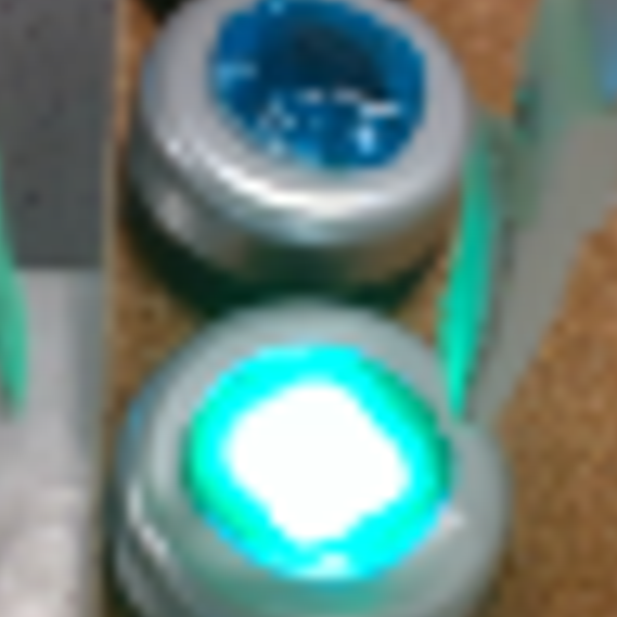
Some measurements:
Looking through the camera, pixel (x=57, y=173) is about 143 centimeters away.
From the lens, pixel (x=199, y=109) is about 26 centimeters away.
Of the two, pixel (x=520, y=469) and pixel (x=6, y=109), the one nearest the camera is pixel (x=520, y=469).
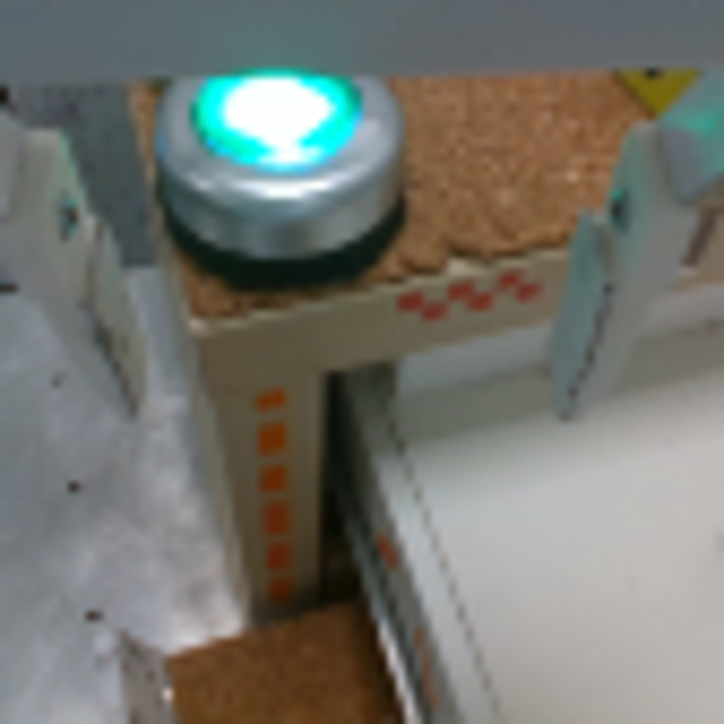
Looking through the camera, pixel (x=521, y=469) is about 36 centimeters away.
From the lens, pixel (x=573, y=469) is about 36 centimeters away.
